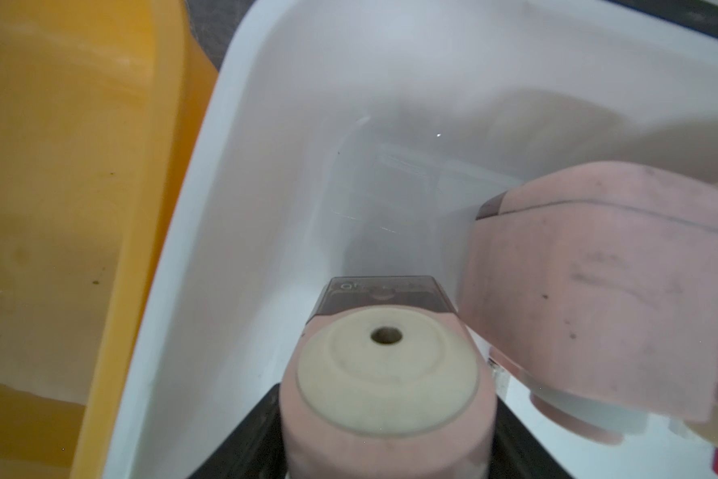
Operator: Is the pink sharpener at <386, 378> left or right of the gripper, and by how much?
Robot: right: 0.1cm
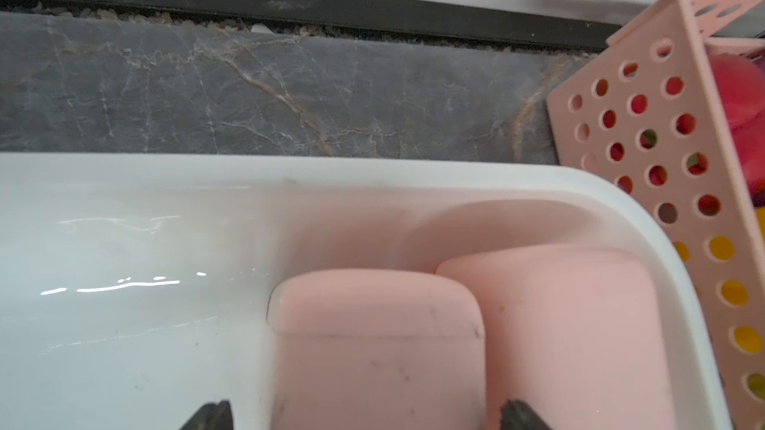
Operator: Is the white storage box at <57, 165> left or right of the gripper, and by how much?
Robot: left: 7.0cm
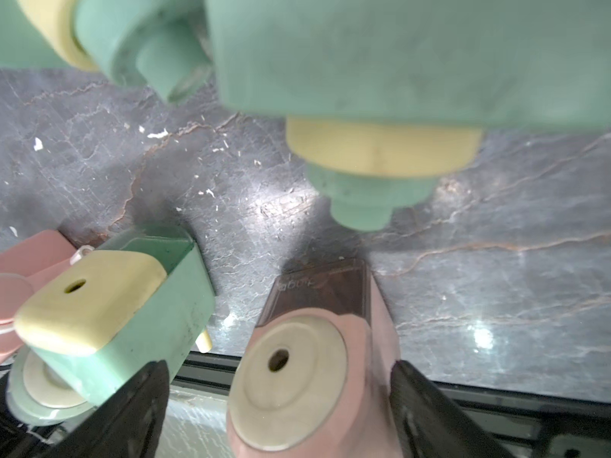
Operator: Is the lone pink sharpener at <300, 376> left or right of the gripper, and by how much?
Robot: right: 0.7cm
